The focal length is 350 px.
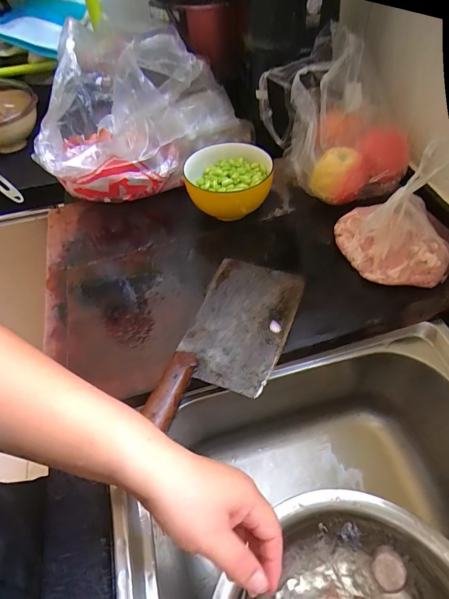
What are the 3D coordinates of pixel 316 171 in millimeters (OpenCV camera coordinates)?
(138, -191, 526)

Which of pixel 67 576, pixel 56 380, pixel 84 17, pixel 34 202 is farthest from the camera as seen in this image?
pixel 84 17

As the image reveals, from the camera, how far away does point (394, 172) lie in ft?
1.77

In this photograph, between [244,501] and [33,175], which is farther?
[33,175]

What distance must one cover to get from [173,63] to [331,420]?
57.7 centimetres

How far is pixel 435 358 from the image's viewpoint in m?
0.43

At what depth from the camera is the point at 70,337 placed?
0.44 meters

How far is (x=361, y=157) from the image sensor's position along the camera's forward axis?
513 millimetres

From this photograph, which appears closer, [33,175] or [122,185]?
[122,185]

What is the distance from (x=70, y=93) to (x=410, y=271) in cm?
54.2

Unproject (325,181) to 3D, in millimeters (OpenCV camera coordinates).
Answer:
(151, -177, 525)

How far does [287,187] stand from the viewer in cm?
60.3

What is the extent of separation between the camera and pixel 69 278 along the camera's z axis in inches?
19.73

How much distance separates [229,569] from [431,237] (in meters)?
0.44

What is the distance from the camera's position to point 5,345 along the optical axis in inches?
10.43

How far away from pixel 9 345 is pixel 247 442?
0.38 meters

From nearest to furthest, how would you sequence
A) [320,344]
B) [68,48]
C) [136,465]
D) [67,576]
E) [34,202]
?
1. [136,465]
2. [67,576]
3. [320,344]
4. [68,48]
5. [34,202]

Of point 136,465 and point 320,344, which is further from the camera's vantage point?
point 320,344

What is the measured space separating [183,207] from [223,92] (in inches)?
8.27

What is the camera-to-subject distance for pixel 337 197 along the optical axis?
0.54m

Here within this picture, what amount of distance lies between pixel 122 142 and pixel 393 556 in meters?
0.64

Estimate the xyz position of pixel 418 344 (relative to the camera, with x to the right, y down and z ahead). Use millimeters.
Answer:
(245, 56, 443)

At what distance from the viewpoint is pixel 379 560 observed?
39.9cm
